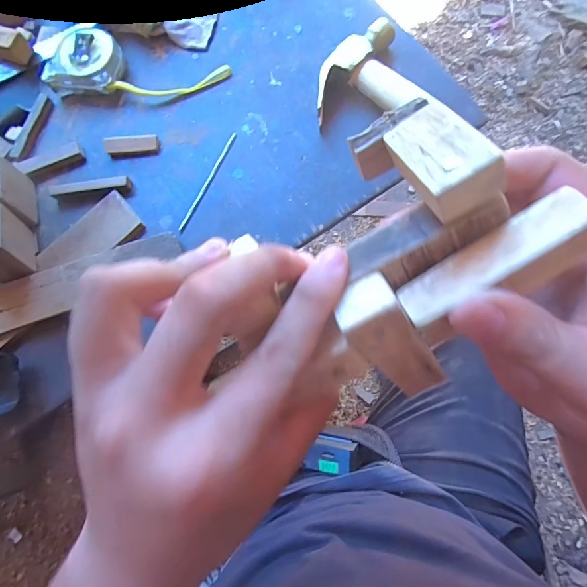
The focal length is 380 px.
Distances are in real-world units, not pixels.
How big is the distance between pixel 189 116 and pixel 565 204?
36.4cm

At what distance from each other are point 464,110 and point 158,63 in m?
0.326

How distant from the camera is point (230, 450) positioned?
0.371 feet

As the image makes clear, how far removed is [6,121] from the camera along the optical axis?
0.393 m

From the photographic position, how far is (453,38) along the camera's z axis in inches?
50.67

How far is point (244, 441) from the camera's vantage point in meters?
0.116

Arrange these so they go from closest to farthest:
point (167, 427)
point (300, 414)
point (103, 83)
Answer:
point (167, 427) → point (300, 414) → point (103, 83)

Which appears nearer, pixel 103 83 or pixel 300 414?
pixel 300 414

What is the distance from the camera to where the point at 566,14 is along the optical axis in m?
1.268

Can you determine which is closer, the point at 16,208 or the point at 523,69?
the point at 16,208

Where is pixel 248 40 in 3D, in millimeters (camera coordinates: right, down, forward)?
(-49, -271, 410)

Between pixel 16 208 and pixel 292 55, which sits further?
pixel 292 55

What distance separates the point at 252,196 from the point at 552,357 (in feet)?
0.973

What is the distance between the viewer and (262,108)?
391 millimetres

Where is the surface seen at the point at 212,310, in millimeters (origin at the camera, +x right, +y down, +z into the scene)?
(-25, 5, 117)

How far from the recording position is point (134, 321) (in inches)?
5.15

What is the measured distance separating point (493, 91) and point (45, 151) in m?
1.341

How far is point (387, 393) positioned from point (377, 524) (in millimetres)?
259

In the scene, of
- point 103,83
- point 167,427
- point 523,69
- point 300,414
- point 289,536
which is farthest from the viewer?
point 523,69

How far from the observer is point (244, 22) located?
1.359 feet

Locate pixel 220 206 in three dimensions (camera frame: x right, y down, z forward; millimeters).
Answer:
(-70, -85, 370)

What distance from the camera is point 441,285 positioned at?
0.447 ft

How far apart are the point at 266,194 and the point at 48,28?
32.3 centimetres
